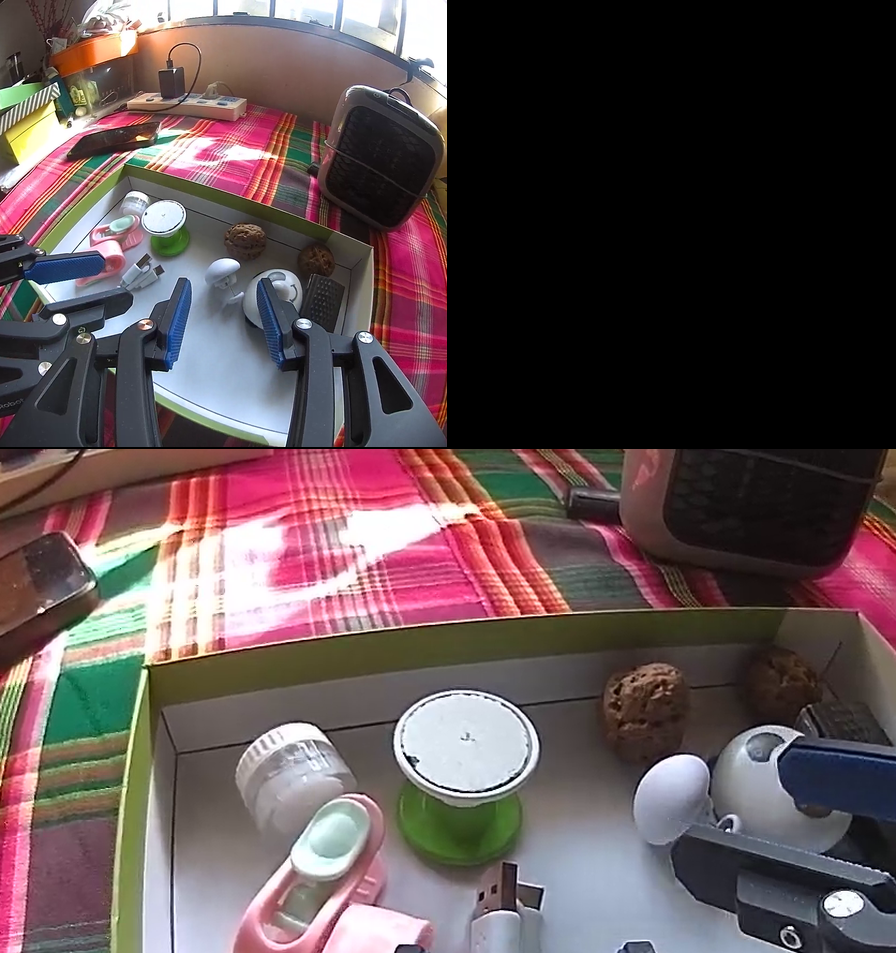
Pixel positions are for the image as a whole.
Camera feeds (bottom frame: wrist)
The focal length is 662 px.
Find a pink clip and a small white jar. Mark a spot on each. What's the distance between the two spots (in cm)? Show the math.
Pink clip: pixel (308, 892), depth ≈ 13.6 cm
Small white jar: pixel (292, 775), depth ≈ 14.9 cm
Difference across the image ≈ 2.7 cm
Depth difference = 14.9 - 13.6 = 1.3 cm
Distance = √(difference across the image² + depth difference²) = √(2.7² + 1.3²) = 3.0 cm
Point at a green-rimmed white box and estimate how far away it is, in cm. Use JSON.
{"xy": [136, 816], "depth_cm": 13.1}
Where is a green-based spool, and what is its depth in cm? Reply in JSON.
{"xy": [464, 775], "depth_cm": 14.7}
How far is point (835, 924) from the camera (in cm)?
10.0
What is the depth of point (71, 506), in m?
0.269
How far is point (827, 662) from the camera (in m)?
0.233
